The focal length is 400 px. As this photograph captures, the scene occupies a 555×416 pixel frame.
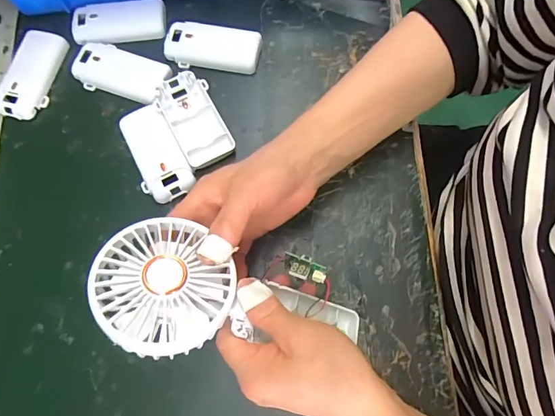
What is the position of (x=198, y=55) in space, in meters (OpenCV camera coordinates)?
(-0.077, -0.149, 0.397)

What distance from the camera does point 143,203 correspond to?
36.3 cm

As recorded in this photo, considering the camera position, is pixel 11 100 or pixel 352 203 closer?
pixel 352 203

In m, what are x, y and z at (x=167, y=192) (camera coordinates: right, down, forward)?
(-0.097, -0.014, 0.354)

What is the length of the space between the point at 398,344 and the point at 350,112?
187mm

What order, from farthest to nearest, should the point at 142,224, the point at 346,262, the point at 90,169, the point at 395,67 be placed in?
the point at 90,169
the point at 346,262
the point at 395,67
the point at 142,224

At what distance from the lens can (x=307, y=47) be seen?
403 mm

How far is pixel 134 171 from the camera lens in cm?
37.5

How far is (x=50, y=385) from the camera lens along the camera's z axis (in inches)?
12.87

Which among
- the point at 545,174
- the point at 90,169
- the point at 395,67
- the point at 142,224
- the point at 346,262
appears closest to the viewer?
the point at 545,174

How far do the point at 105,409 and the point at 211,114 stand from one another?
0.266m

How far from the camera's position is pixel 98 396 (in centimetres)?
32.0

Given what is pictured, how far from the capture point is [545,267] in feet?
0.659

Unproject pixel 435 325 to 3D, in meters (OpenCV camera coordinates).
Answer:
(0.129, 0.096, 0.323)

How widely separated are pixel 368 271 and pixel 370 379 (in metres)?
0.123

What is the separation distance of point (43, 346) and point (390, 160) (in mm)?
341

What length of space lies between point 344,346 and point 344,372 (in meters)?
0.015

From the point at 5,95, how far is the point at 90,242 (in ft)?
0.579

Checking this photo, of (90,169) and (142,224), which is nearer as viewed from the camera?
(142,224)

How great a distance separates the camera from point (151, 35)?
0.417m

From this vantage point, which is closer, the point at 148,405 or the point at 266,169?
the point at 266,169

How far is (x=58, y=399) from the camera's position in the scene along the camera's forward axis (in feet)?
1.061

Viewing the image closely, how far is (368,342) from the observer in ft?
1.054
